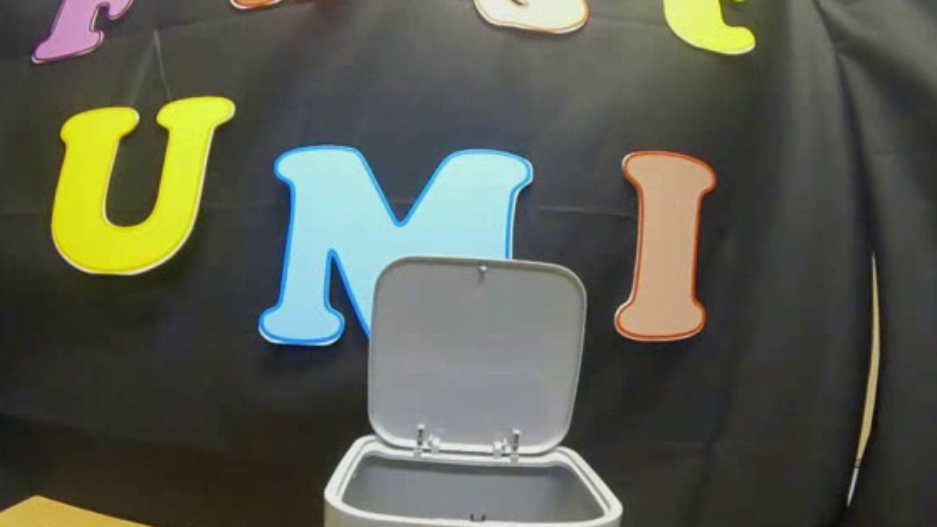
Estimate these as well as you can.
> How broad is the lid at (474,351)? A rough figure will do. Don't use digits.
nineteen centimetres
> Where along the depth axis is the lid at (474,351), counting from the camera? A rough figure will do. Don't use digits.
forty-eight centimetres
